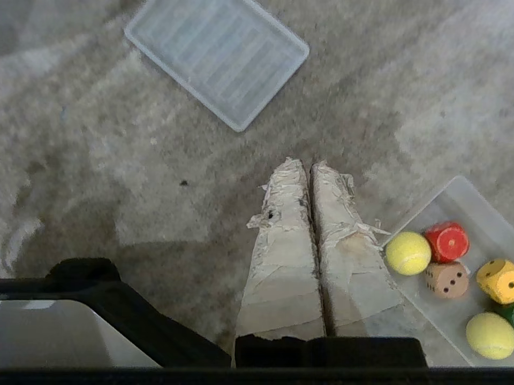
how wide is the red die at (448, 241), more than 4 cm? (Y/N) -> Y.
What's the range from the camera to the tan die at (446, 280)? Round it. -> About 50 cm.
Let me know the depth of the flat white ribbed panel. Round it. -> About 58 cm.
